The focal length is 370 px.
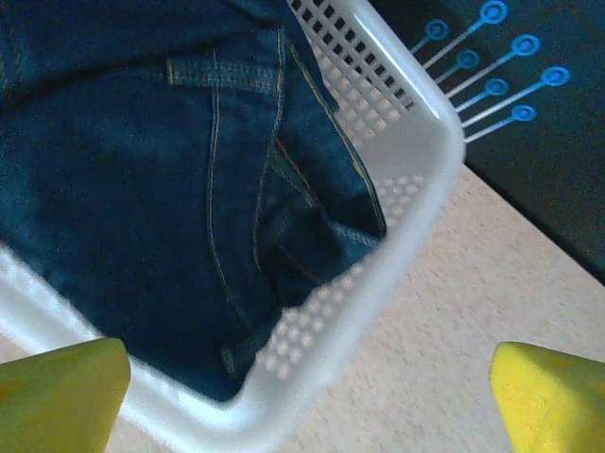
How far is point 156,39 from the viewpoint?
17.3 centimetres

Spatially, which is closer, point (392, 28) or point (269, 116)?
point (269, 116)

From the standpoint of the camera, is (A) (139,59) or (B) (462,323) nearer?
(A) (139,59)

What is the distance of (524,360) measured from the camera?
0.262 ft

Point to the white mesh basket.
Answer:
(416, 178)

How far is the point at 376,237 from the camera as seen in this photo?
212mm

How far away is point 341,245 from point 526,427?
0.141 metres

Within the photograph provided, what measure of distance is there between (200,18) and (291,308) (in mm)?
169

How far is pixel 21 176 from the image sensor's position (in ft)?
0.480

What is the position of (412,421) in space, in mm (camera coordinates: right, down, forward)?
(99, 175, 327)

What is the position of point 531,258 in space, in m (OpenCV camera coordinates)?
(0.268, 0.038, 0.426)

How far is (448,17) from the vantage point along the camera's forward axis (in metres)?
0.283

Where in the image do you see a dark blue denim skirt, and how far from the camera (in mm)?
[190, 190], 192 mm

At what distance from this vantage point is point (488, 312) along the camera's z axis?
1.263 ft

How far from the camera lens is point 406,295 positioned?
0.346 metres

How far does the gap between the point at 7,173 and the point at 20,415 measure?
0.121 metres

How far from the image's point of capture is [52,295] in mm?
158

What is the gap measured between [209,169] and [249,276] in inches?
2.73

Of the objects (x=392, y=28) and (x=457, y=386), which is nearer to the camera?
(x=392, y=28)
